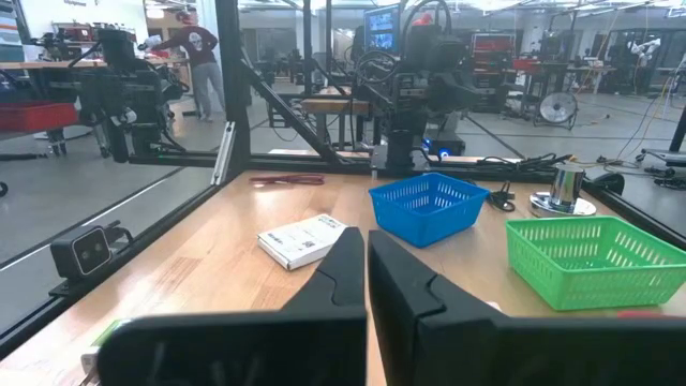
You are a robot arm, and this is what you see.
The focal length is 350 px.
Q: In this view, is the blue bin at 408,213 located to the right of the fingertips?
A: Yes
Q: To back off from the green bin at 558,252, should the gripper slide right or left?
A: Left
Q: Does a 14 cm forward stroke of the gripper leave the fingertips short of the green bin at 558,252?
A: Yes
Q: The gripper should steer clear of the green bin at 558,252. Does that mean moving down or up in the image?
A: Up
